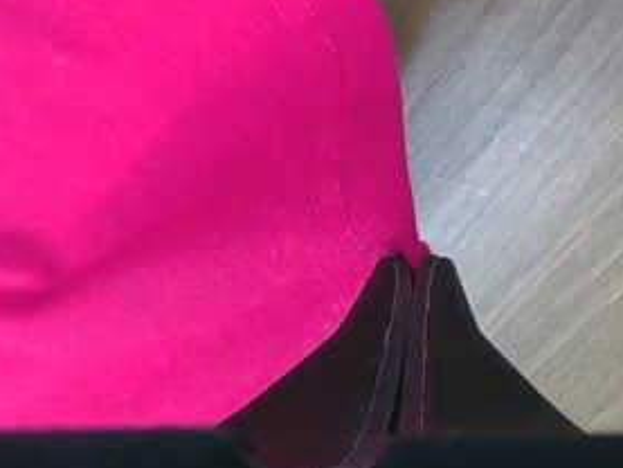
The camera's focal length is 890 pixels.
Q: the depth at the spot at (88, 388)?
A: 265 millimeters
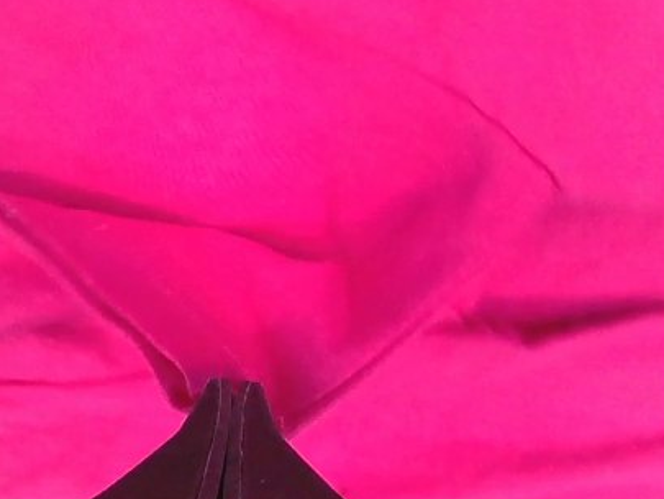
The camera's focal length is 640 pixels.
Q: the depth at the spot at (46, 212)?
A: 175 millimeters
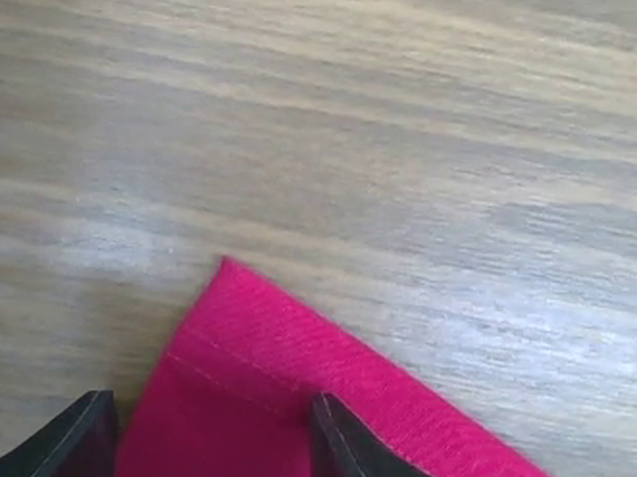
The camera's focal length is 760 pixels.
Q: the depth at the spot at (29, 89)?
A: 145 millimeters
